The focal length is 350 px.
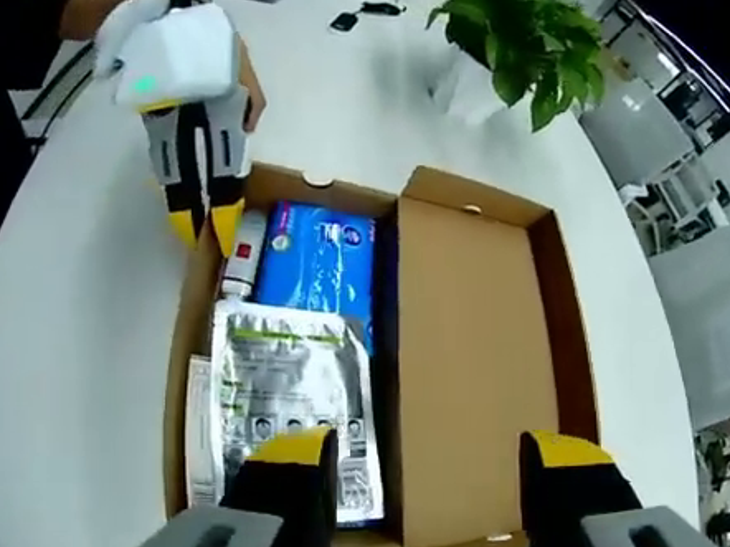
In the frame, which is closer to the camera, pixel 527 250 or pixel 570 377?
pixel 570 377

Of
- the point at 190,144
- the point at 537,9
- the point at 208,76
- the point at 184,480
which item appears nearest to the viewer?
the point at 208,76

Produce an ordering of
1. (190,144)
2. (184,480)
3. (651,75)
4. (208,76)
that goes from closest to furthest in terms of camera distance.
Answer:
(208,76), (184,480), (190,144), (651,75)

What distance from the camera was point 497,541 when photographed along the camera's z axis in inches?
7.02

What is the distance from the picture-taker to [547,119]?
1.552 feet

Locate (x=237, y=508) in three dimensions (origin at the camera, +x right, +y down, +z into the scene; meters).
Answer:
(-0.033, 0.055, 0.066)

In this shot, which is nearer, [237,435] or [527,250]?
[237,435]

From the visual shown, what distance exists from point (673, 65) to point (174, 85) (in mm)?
6803

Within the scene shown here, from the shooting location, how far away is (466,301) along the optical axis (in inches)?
11.13

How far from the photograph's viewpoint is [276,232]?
30.2 centimetres

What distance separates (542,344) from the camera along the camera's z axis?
0.925 feet

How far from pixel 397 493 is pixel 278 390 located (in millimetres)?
109

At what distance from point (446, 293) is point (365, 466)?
0.499ft

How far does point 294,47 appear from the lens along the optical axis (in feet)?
1.799

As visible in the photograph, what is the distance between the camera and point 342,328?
274mm

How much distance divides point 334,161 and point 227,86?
0.868 feet

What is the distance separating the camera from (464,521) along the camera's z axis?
0.194 m

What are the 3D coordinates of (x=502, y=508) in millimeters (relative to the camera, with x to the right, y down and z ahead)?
(97, 178, 204)

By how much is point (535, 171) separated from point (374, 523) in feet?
2.131

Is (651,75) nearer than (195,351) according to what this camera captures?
No

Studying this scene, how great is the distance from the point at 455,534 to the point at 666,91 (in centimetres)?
676.8

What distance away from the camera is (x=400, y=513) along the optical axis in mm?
192

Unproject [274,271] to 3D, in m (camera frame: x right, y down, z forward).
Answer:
(-0.075, -0.001, 0.283)
